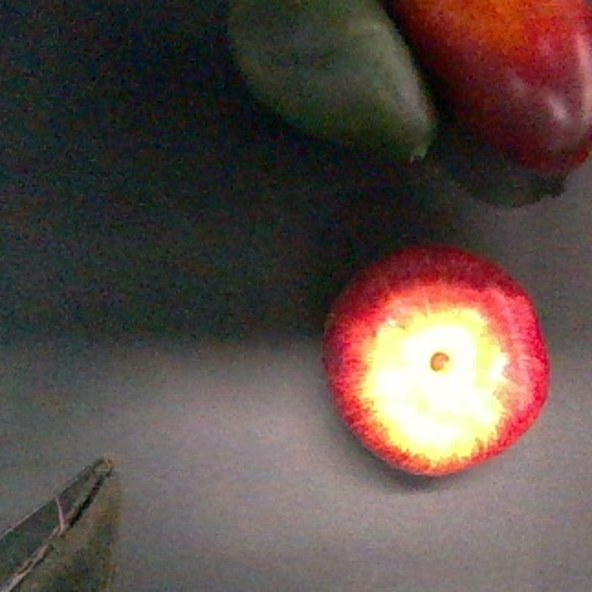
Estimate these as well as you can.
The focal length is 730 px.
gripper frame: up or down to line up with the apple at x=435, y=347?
The gripper should go down.

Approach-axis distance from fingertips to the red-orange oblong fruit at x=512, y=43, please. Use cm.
Something like 20.9 centimeters.

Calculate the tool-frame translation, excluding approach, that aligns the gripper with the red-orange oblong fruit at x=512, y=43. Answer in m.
Shift 0.048 meters right and 0.026 meters up.

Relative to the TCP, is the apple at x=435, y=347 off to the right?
yes

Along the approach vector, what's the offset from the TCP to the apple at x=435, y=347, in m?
Approximately 0.123 meters.

